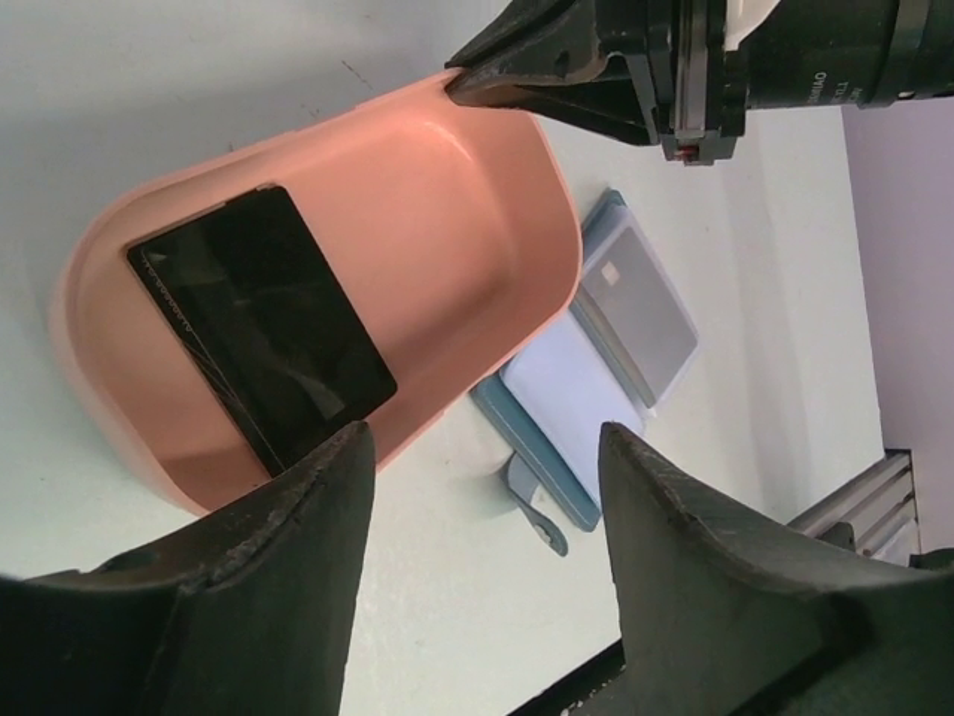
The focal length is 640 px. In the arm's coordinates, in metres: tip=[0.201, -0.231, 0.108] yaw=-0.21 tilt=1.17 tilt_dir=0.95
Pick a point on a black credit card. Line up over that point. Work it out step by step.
Black credit card: at (231, 269)
Going straight down, the gripper lands at: (288, 440)
Offset right in the picture: about -0.025 m
Offset up in the picture: about 0.055 m
Picture right, in the arm's axes = (cos(yaw), sin(yaw)) = (cos(-0.21), sin(-0.21)) = (0.978, -0.208)
Picture up, in the arm's axes = (-sin(yaw), cos(yaw)) = (0.208, 0.978)
Move = offset right * picture right + offset up * picture up = -0.025 * (0.978, -0.208) + 0.055 * (0.208, 0.978) = (-0.013, 0.059) m
New position = tip + move = (0.201, -0.231) + (-0.013, 0.059) = (0.188, -0.172) m
Distance to move = sqrt((-0.013)^2 + 0.059^2) = 0.060 m
Already lined up (within 0.02 m)? 0.060 >= 0.02, so no
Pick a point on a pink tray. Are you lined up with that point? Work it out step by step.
Pink tray: at (421, 179)
Going straight down, the gripper lands at: (288, 440)
Offset right in the picture: about 0.052 m
Offset up in the picture: about 0.107 m
Picture right, in the arm's axes = (cos(yaw), sin(yaw)) = (cos(-0.21), sin(-0.21)) = (0.978, -0.208)
Picture up, in the arm's axes = (-sin(yaw), cos(yaw)) = (0.208, 0.978)
Move = offset right * picture right + offset up * picture up = 0.052 * (0.978, -0.208) + 0.107 * (0.208, 0.978) = (0.073, 0.094) m
New position = tip + move = (0.201, -0.231) + (0.073, 0.094) = (0.274, -0.137) m
Distance to move = sqrt(0.073^2 + 0.094^2) = 0.119 m
Lined up (within 0.02 m)? 0.119 >= 0.02, so no
